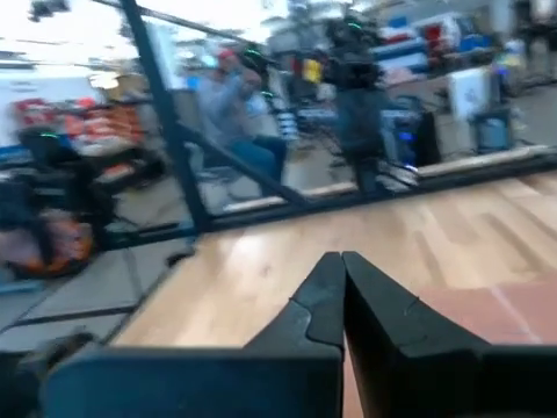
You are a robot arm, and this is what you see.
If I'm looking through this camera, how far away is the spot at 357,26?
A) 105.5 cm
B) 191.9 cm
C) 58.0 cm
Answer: C
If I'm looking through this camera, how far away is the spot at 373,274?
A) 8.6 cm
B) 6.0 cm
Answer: A
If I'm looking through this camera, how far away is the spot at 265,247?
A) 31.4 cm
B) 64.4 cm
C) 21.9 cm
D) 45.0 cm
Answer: B
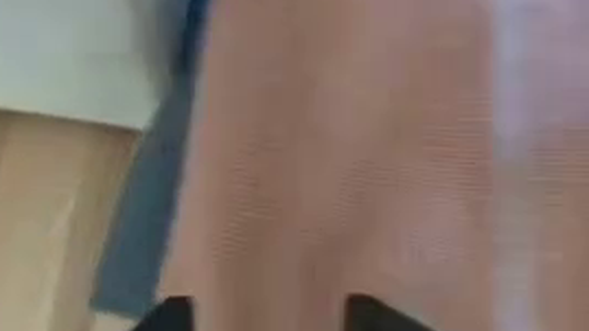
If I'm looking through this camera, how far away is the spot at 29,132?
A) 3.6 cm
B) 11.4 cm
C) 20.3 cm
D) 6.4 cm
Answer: C
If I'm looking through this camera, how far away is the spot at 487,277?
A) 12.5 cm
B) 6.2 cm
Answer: A
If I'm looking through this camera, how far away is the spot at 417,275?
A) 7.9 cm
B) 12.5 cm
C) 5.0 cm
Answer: B
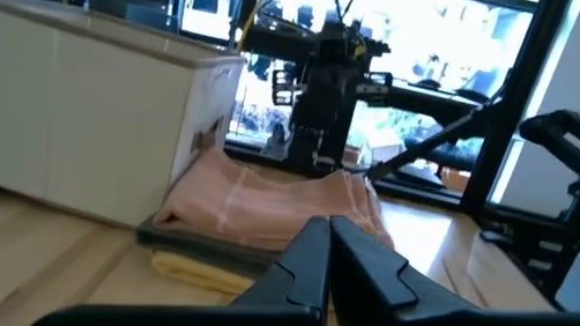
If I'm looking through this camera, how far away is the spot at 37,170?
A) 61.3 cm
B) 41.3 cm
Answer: B
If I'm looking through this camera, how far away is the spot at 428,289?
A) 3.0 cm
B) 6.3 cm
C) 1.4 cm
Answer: B
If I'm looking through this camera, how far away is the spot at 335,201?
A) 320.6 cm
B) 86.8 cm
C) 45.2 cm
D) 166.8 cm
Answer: C
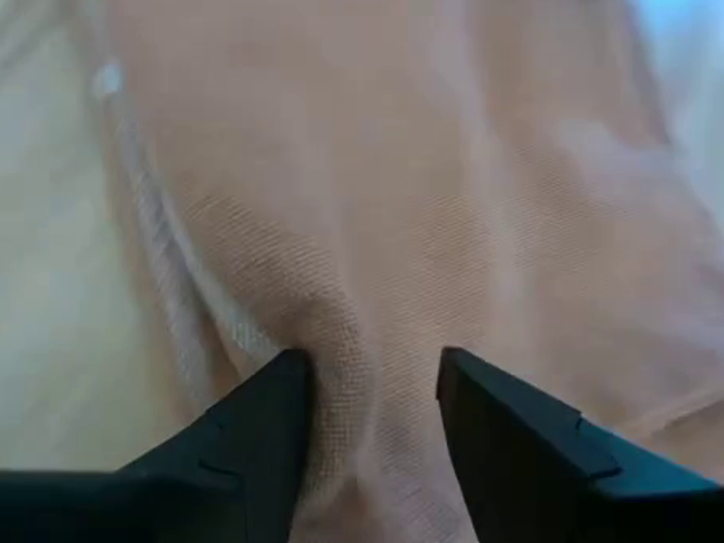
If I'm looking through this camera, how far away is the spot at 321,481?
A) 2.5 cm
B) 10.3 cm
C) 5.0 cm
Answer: B
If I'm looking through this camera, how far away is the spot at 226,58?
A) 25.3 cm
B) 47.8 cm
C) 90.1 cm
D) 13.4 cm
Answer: D
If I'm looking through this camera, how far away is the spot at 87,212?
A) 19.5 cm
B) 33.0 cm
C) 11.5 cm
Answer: C
